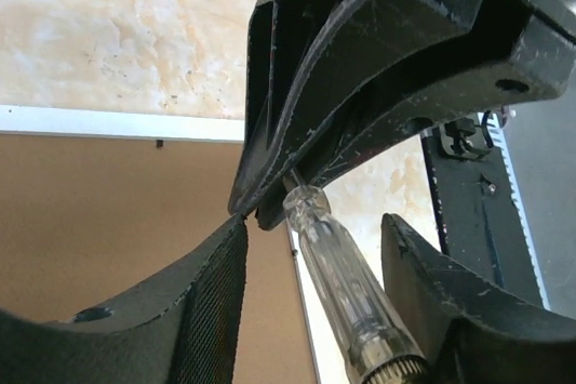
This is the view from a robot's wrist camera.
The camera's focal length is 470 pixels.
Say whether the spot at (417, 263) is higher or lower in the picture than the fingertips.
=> In the picture, the spot at (417, 263) appears lower than the fingertips.
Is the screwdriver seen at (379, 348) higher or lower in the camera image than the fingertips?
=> The screwdriver seen at (379, 348) is lower in the camera image.
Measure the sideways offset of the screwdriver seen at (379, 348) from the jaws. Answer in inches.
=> It's 0.5 in to the right.
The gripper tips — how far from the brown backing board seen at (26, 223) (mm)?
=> Looks like 205 mm.
